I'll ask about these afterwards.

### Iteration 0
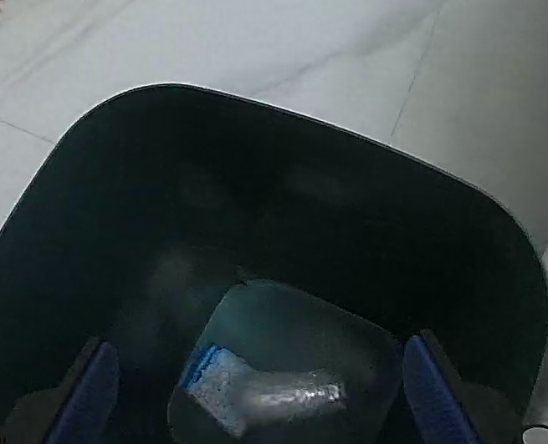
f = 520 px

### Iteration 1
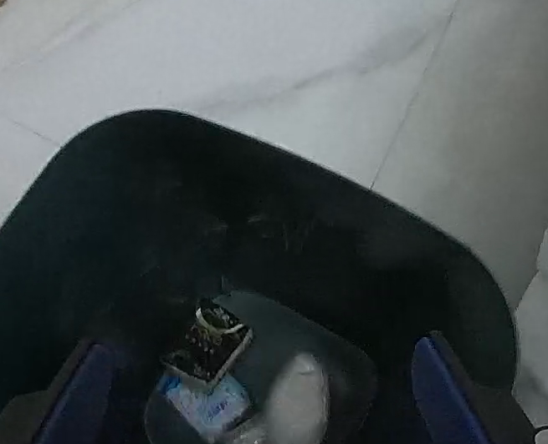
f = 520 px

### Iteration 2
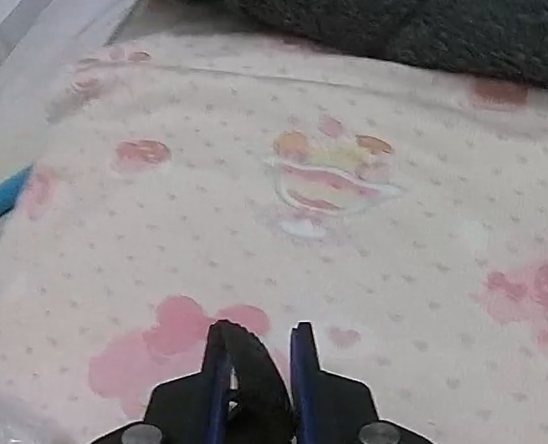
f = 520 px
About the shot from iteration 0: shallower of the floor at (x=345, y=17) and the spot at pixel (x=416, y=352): spot at pixel (x=416, y=352)
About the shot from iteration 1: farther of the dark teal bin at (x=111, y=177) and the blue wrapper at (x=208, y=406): blue wrapper
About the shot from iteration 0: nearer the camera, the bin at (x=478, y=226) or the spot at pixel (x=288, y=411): bin at (x=478, y=226)
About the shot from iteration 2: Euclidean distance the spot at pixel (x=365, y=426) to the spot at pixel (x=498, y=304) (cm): 9.4
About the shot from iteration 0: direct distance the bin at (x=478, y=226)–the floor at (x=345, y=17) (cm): 43.7
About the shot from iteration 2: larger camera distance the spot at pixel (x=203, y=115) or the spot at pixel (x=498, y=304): spot at pixel (x=203, y=115)
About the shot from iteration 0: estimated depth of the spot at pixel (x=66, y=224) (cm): 23.5
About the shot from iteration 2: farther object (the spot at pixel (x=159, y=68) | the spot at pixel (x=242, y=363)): spot at pixel (x=159, y=68)
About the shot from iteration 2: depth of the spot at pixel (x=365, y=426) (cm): 8.2
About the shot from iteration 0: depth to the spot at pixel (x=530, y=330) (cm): 17.2
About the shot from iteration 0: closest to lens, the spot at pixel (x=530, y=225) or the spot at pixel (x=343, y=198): spot at pixel (x=343, y=198)
